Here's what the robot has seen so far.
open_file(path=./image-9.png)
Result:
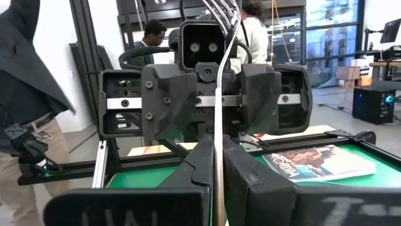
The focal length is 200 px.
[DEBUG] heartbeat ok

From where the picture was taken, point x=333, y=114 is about 3.2 meters away.
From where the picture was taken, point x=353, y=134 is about 0.6 meters away.
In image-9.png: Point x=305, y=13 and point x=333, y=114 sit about 2.5 meters from each other.
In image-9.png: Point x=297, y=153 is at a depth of 0.6 meters.
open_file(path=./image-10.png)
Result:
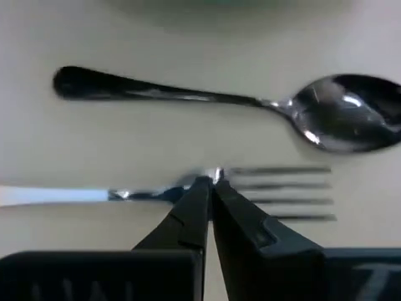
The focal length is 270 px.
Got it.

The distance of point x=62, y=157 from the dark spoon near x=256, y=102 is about 0.1 meters.
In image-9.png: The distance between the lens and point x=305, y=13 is 4.4 meters.
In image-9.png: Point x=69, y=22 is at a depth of 3.5 meters.
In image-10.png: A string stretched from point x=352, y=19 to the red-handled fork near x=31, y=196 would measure 0.2 meters.
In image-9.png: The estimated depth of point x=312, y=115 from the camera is 3.2 meters.
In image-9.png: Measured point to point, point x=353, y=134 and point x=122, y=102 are 0.7 meters apart.
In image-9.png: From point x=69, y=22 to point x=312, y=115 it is 4.4 meters.
